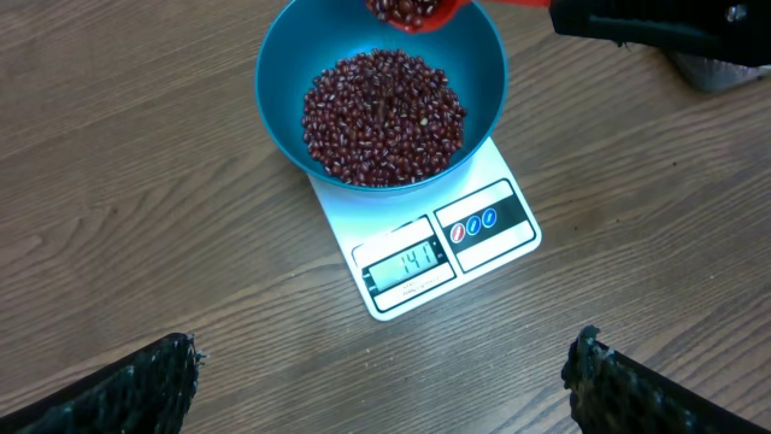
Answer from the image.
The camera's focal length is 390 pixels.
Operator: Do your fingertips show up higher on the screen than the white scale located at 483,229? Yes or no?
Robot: no
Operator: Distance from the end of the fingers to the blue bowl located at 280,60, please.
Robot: about 249 mm
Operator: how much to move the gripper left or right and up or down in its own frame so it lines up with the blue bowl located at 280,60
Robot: left: 77 mm; up: 50 mm
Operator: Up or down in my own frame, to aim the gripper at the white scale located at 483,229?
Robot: down
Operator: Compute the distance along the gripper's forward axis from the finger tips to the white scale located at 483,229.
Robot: about 209 mm
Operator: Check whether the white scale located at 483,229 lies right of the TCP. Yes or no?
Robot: yes
